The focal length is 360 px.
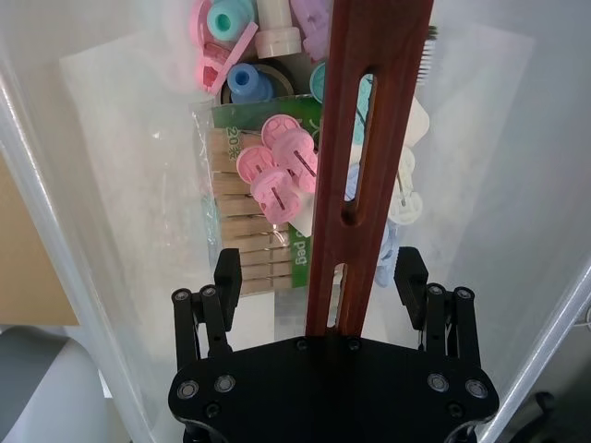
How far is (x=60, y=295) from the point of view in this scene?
0.397m

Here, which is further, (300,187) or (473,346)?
(300,187)

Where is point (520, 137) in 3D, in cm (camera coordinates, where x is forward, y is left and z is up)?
(25.3, -15.9, 5.9)

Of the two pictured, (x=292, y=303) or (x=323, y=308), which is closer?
(x=323, y=308)

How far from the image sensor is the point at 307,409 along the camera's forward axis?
0.101 meters

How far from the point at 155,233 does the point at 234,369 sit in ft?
0.550

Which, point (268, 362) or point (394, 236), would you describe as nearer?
point (268, 362)

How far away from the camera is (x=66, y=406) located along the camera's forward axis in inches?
17.90

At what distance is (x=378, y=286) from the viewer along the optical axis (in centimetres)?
30.3

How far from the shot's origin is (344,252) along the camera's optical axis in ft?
0.361

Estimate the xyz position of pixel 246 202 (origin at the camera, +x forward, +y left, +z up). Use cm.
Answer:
(24.3, 3.2, 1.3)

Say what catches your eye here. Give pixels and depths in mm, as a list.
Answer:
- handle (369,138): 93 mm

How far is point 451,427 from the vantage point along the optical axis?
9.6 cm

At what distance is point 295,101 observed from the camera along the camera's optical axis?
215 mm

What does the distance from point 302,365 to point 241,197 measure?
0.485 ft

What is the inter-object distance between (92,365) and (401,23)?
22.92 inches

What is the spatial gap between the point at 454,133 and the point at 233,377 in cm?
21.9

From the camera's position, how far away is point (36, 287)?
39.0cm
